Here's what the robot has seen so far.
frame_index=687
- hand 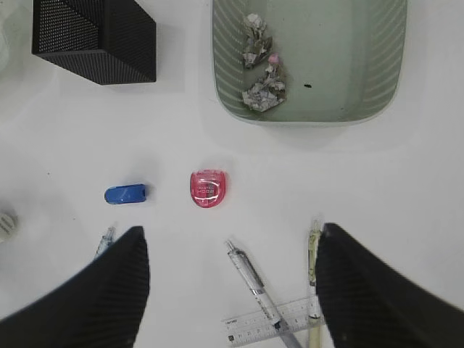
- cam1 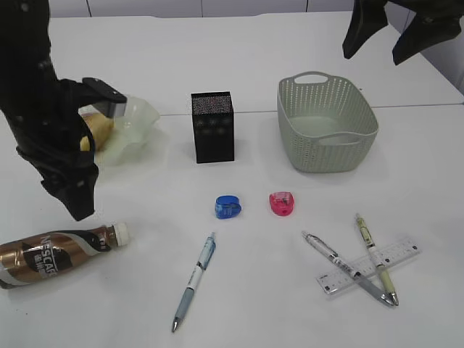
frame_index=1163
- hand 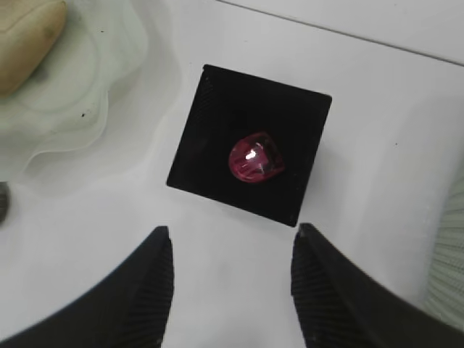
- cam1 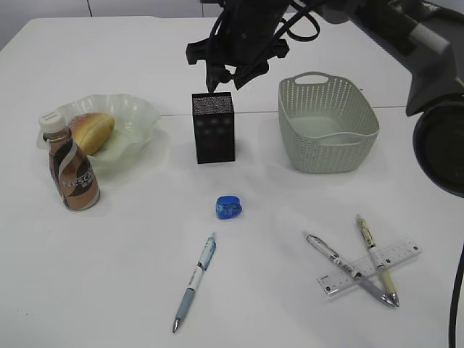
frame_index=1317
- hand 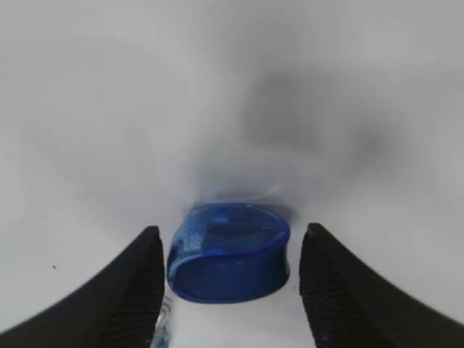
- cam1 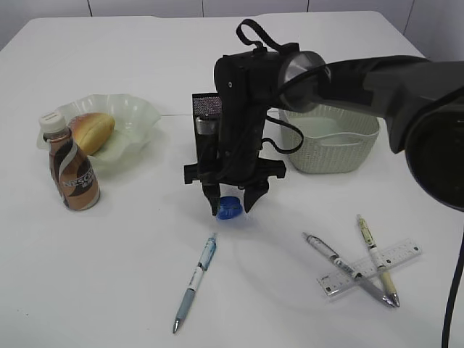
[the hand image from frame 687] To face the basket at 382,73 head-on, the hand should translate 14.2 cm to the right and 1.1 cm up.
